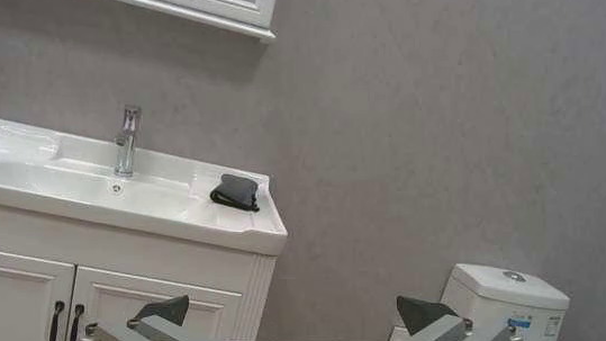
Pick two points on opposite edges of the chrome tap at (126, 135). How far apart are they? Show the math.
Actual span ≈ 19.1 cm
Opposite edges: (120, 176), (131, 105)
Span in pixels = √((131 - 120)² + (176 - 105)²) = 72 px
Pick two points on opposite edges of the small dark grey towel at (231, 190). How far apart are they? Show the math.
Actual span ≈ 10.4 cm
Opposite edges: (216, 186), (255, 196)
Span in pixels = √((255 - 216)² + (196 - 186)²) = 40 px
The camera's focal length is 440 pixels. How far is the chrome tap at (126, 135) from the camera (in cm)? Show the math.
Depth = focal length · actual span / span in pixels = 440 · 19.1 / 72 = 116.7 cm
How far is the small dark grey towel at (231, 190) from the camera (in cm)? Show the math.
Depth = focal length · actual span / span in pixels = 440 · 10.4 / 40 = 114.4 cm
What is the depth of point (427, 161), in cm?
132.1
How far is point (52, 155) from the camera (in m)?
1.15
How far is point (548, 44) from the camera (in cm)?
126.4
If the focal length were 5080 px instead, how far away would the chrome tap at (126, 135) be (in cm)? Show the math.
Depth = focal length · actual span / span in pixels = 5080 · 19.1 / 72 = 1347.6 cm
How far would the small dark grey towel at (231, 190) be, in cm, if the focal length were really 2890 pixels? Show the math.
Depth = focal length · actual span / span in pixels = 2890 · 10.4 / 40 = 751.4 cm
